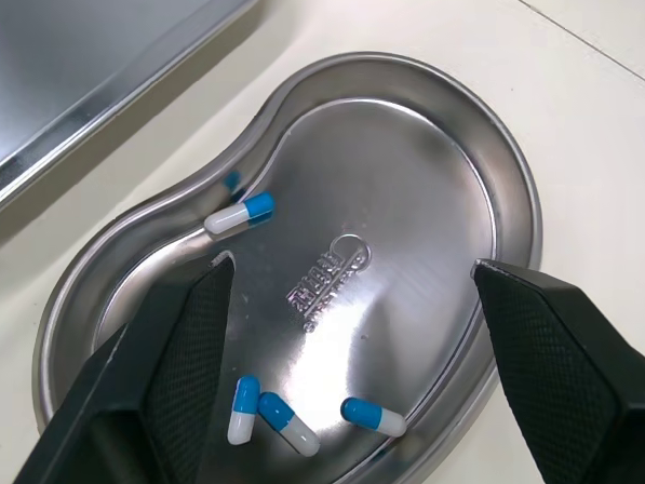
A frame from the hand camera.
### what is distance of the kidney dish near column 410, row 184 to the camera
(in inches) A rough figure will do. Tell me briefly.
Approximately 7 in.

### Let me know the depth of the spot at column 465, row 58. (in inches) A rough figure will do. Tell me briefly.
Somewhere near 8 in.

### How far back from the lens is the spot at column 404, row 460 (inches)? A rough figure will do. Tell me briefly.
Looks like 5 in.

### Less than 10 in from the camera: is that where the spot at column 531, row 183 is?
Yep

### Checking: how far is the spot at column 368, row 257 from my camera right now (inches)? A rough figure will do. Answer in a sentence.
The camera is 6 in from the spot at column 368, row 257.

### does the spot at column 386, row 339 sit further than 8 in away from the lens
Nope

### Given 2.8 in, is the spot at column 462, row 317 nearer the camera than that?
Nope

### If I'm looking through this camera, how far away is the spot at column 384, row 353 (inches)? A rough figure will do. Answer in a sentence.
Its depth is about 6 in.

